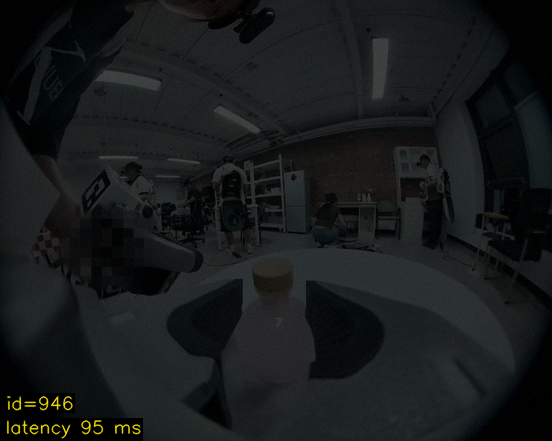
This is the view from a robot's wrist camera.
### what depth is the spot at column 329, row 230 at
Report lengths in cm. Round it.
185 cm

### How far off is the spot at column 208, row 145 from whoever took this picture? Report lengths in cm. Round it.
374 cm

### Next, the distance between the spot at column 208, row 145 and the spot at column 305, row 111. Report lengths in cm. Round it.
315 cm

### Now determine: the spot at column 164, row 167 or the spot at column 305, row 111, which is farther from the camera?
The spot at column 164, row 167

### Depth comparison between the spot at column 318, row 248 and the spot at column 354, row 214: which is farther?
The spot at column 354, row 214

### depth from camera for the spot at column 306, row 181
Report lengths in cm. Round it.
301 cm

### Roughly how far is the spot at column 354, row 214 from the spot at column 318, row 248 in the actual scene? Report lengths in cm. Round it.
143 cm

